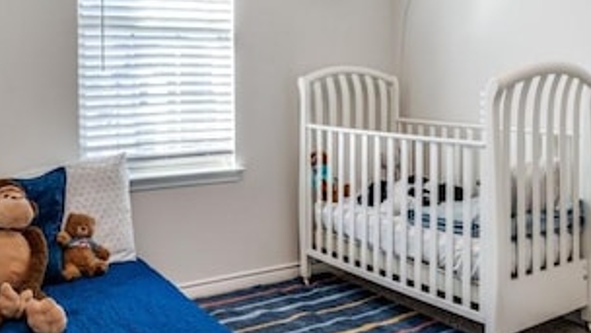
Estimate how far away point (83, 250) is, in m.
2.41
